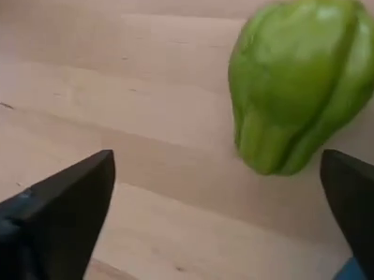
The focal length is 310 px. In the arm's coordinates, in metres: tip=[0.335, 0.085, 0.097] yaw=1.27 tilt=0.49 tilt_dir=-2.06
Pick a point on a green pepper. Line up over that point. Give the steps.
Green pepper: at (308, 79)
Going straight down, the gripper lands at: (267, 122)
Error right in the image ≈ 0.019 m
Error up in the image ≈ 0.025 m
Image right, in the arm's axes = (cos(yaw), sin(yaw)) = (cos(1.27), sin(1.27)) = (0.296, 0.955)
Image up, in the arm's axes = (-sin(yaw), cos(yaw)) = (-0.955, 0.296)
Move = error right · image right + error up · image up = 0.019 · (0.296, 0.955) + 0.025 · (-0.955, 0.296) = (-0.018, 0.026) m
Goal = tip + move = (0.335, 0.085) + (-0.018, 0.026) = (0.317, 0.111) m
Length of the move = √((-0.018)² + 0.026²) = 0.032 m
Lined up already (within 0.02 m)? 0.032 ≥ 0.02, so no
